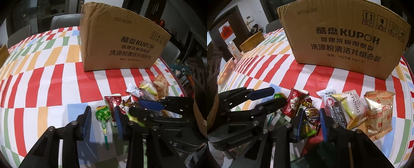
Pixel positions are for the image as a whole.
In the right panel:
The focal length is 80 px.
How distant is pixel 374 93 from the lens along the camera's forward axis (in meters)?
0.10

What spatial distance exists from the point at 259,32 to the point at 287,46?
0.45 meters

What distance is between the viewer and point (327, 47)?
129 millimetres

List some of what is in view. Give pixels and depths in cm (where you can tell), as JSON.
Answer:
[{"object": "cardboard box", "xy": [343, 39], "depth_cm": 10.1}, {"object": "dark fruit-leather bar", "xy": [336, 113], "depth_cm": 10.7}, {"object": "red packet", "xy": [293, 103], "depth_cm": 12.8}, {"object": "carton", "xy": [235, 50]}, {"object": "woven basket", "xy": [252, 42], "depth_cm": 39.6}, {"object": "green-yellow packet", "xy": [306, 129], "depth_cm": 10.5}]

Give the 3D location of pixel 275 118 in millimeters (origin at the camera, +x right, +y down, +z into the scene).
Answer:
(-72, 59, 138)

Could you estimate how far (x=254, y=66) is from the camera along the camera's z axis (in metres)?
0.26

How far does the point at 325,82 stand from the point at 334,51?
0.06 metres

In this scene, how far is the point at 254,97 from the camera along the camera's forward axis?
0.393 feet

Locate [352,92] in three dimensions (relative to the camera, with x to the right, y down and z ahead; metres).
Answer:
(0.061, 0.006, 0.107)

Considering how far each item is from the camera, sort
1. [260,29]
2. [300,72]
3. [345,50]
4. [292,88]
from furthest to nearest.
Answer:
[260,29] > [300,72] > [292,88] > [345,50]

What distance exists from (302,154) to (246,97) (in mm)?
141

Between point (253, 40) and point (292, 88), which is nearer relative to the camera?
point (292, 88)

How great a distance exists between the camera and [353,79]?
14.9 centimetres

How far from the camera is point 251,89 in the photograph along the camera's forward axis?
0.412ft

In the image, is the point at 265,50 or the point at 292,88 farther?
the point at 265,50

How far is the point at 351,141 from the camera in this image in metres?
0.06

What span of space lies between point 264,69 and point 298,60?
133 millimetres

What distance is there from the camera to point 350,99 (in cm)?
10.1
